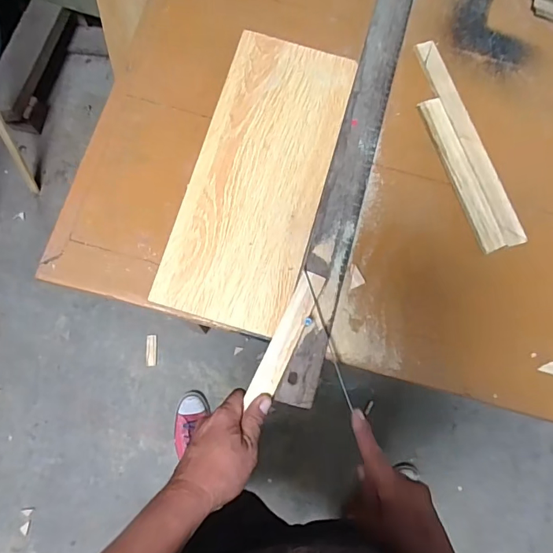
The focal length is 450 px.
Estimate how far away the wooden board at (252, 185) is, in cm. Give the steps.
Opposite edges: (312, 48), (214, 324)
Actual span ~ 36.2 cm
Span in the image = sqrt((312 - 214)**2 + (324 - 48)**2) = 293 px
Depth = focal length * actual span / span in the image = 450 * 36.2 / 293 = 55.6 cm
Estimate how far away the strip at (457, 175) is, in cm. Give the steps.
Opposite edges: (427, 100), (496, 250)
Actual span ~ 20.8 cm
Span in the image = sqrt((496 - 427)**2 + (250 - 100)**2) = 165 px
Depth = focal length * actual span / span in the image = 450 * 20.8 / 165 = 56.7 cm
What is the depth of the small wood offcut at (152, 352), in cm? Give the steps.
Opposite edges: (151, 334), (151, 366)
Actual span ~ 9.3 cm
Span in the image = 366 - 334 = 32 px
Depth = focal length * actual span / span in the image = 450 * 9.3 / 32 = 130.8 cm
